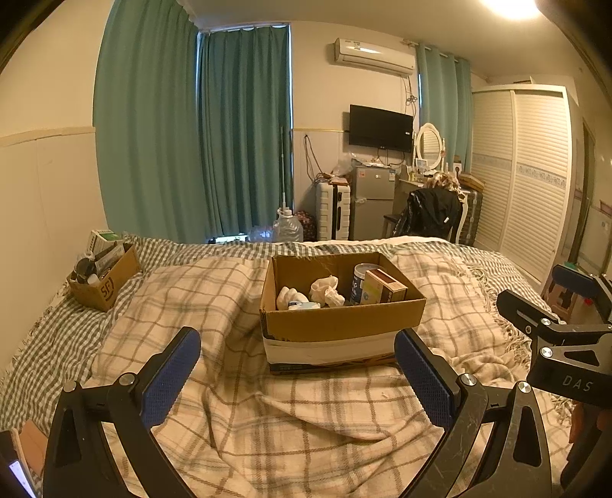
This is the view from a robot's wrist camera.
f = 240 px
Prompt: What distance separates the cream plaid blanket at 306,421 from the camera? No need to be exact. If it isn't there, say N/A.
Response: About 234 millimetres

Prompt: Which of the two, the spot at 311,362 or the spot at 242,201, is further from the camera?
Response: The spot at 242,201

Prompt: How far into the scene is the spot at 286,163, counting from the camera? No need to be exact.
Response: About 2270 millimetres

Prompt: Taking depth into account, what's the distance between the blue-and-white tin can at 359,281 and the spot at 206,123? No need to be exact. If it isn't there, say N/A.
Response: About 2323 millimetres

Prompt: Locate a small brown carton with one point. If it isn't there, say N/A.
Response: 384,291

